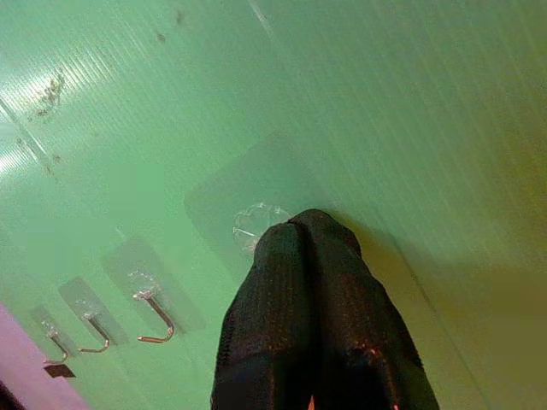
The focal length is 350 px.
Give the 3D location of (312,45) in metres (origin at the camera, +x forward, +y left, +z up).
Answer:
(0.084, -0.010, 0.038)

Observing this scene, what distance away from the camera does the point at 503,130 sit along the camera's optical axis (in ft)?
0.24

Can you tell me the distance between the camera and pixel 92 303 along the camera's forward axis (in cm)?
22.9

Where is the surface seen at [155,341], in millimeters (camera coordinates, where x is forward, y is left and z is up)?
(196, 66, -80)

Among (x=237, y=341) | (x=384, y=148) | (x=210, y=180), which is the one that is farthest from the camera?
(x=210, y=180)

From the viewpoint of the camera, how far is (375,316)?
0.200 feet

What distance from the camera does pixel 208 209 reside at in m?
0.13

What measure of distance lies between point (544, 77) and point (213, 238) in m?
0.11

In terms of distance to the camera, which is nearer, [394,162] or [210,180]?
[394,162]

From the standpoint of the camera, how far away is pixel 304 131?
3.75 inches

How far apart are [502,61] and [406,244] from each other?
5.0cm

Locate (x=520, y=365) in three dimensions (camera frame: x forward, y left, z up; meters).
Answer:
(0.097, -0.070, -0.046)

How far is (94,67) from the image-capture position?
125mm

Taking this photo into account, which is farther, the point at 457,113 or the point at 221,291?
the point at 221,291

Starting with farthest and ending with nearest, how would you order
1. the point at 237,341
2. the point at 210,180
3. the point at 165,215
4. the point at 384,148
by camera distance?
the point at 165,215
the point at 210,180
the point at 384,148
the point at 237,341

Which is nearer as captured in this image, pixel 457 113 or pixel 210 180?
pixel 457 113

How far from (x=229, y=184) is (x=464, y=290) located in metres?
0.08

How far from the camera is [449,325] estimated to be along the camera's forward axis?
0.10 meters

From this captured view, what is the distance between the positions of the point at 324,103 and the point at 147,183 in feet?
0.27

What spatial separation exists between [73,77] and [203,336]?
0.13 m

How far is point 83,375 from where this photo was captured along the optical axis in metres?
0.33

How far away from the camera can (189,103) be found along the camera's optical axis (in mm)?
110

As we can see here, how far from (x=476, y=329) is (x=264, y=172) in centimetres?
7.7
